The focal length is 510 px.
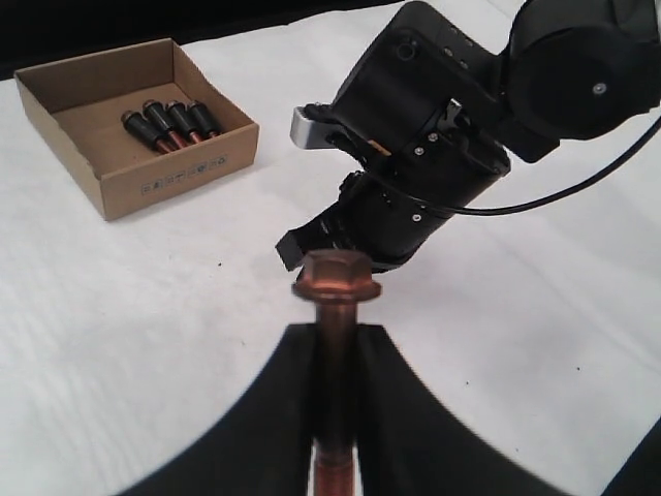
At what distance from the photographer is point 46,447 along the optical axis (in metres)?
0.32

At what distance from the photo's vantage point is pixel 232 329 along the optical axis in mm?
402

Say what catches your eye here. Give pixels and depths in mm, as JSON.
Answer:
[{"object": "copper bolt", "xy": [335, 310], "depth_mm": 106}, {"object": "box", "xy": [175, 171], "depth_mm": 439}]

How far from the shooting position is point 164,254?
1.426ft

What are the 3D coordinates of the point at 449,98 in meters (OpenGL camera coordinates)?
(0.058, 0.062, -0.251)

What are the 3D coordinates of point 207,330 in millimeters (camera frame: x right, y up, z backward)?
(-96, -81, -397)

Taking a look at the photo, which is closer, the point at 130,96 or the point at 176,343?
the point at 176,343

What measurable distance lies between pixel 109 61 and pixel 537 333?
46.8 centimetres

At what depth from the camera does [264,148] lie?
55.3 cm

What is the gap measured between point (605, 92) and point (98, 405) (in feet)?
1.15

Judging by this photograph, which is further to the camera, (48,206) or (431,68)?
(48,206)

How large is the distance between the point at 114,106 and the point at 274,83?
19.6 cm

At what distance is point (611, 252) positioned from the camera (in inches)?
21.77

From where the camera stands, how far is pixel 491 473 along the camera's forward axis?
0.06 metres

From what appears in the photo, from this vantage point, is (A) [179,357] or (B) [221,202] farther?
(B) [221,202]

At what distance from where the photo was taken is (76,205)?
449mm

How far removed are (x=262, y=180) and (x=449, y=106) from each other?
291mm

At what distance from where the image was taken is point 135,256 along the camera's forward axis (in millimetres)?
427
